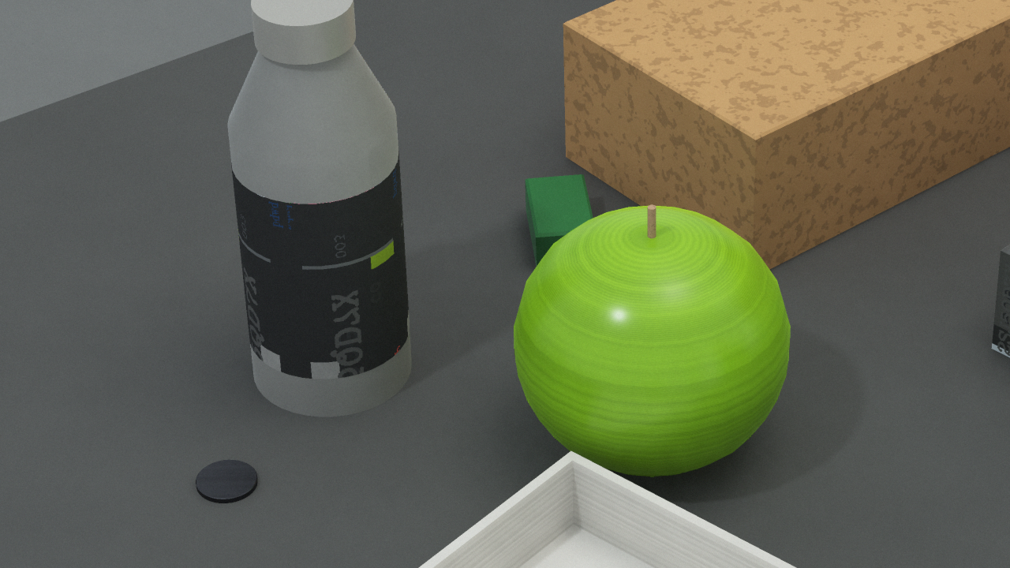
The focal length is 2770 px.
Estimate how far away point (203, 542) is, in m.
0.821
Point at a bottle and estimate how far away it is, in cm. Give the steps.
Position in the image: (319, 214)
Edges: (236, 212), (401, 200)
Apparent span = √((401 - 236)² + (212 - 200)²) = 165 px
True span ≈ 5.0 cm
Depth = focal length · true span / apparent span = 2770 · 5.0 / 165 = 83.9 cm
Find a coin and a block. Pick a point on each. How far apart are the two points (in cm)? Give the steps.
Coin: at (226, 481), depth ≈ 84.0 cm
Block: at (555, 209), depth ≈ 93.2 cm
Offset across the image ≈ 13.2 cm
Depth offset = 93.2 - 84.0 = 9.2 cm
Distance = √(offset across the image² + depth offset²) = √(13.2² + 9.2²) = 16.1 cm
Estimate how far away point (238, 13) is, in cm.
272.2
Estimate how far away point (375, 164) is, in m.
0.823
